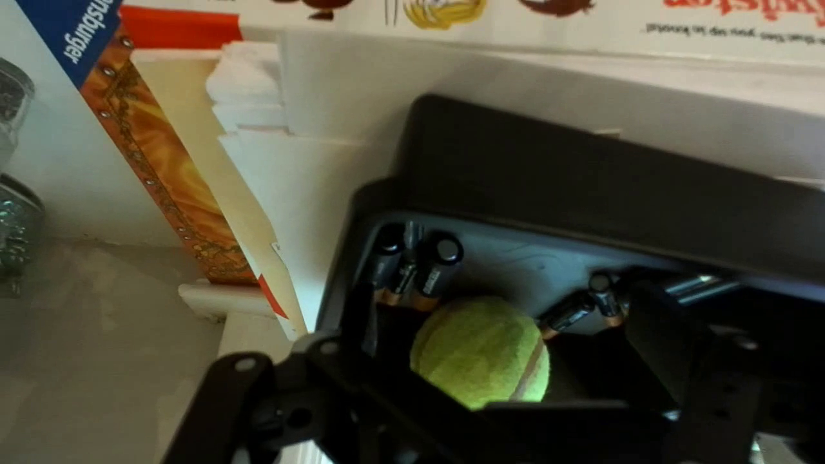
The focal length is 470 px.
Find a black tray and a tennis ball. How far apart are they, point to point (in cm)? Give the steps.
Black tray: pixel (566, 174), depth ≈ 12.1 cm
Tennis ball: pixel (480, 352), depth ≈ 19.7 cm
Offset across the image ≈ 6.5 cm
Depth offset = 19.7 - 12.1 = 7.6 cm
Total distance = √(offset across the image² + depth offset²) = √(6.5² + 7.6²) = 10.0 cm
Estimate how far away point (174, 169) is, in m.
0.267
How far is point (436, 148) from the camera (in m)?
0.115
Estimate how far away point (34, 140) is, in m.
0.331
